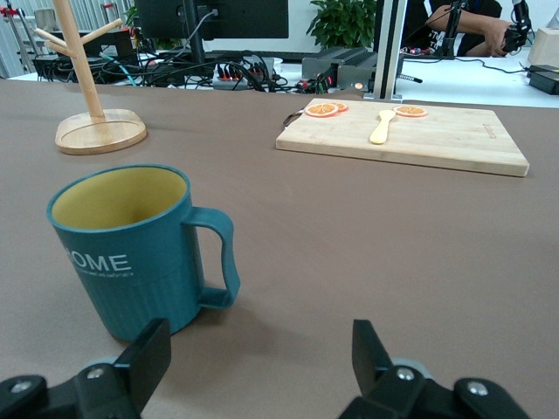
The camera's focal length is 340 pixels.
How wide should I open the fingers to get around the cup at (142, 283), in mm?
about 90 mm

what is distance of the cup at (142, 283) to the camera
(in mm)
about 200 mm

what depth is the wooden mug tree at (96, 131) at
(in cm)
about 56.4 cm

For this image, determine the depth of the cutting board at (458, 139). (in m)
about 0.484 m

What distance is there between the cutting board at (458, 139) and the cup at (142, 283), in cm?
about 46.5 cm

